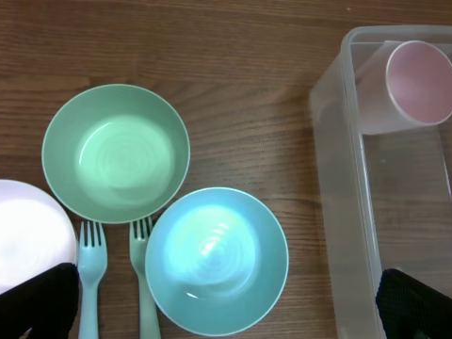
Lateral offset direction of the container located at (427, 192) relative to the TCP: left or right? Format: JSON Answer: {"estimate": "right"}
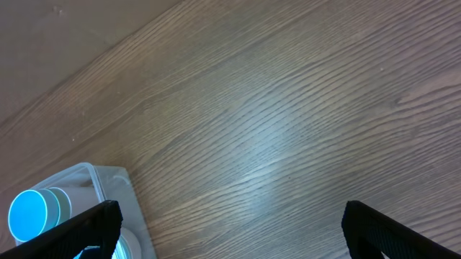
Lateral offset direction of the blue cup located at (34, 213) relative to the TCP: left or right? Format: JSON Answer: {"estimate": "left"}
